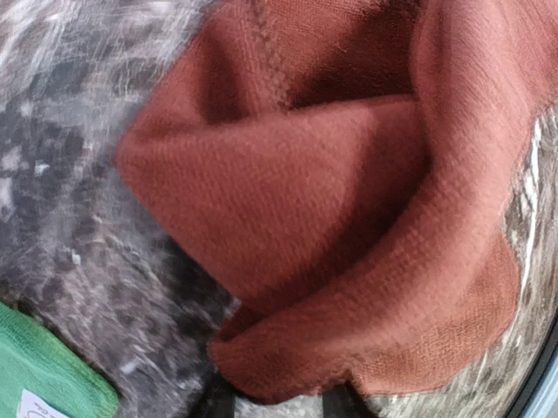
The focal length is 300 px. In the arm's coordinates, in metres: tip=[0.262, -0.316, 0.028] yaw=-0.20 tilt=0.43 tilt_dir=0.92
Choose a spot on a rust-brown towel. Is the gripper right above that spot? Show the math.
Rust-brown towel: at (328, 148)
Going straight down, the gripper lands at: (271, 350)
Offset right in the picture: about 0.004 m
Offset up in the picture: about 0.067 m
Picture right, in the arm's axes = (cos(yaw), sin(yaw)) = (cos(-0.20), sin(-0.20)) = (0.980, -0.199)
Picture up, in the arm's axes = (-sin(yaw), cos(yaw)) = (0.199, 0.980)
Move = offset right * picture right + offset up * picture up = 0.004 * (0.980, -0.199) + 0.067 * (0.199, 0.980) = (0.017, 0.065) m
New position = tip + move = (0.262, -0.316) + (0.017, 0.065) = (0.279, -0.251) m
Length of the move = sqrt(0.017^2 + 0.065^2) = 0.067 m
Lined up (within 0.02 m)? 0.067 >= 0.02, so no
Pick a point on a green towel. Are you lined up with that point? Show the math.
Green towel: at (39, 366)
Going straight down, the gripper lands at: (271, 350)
Offset right in the picture: about -0.094 m
Offset up in the picture: about -0.005 m
Picture right, in the arm's axes = (cos(yaw), sin(yaw)) = (cos(-0.20), sin(-0.20)) = (0.980, -0.199)
Picture up, in the arm's axes = (-sin(yaw), cos(yaw)) = (0.199, 0.980)
Move = offset right * picture right + offset up * picture up = -0.094 * (0.980, -0.199) + (-0.005) * (0.199, 0.980) = (-0.093, 0.014) m
New position = tip + move = (0.262, -0.316) + (-0.093, 0.014) = (0.169, -0.302) m
Length of the move = sqrt((-0.093)^2 + 0.014^2) = 0.094 m
Lined up (within 0.02 m)? 0.094 >= 0.02, so no
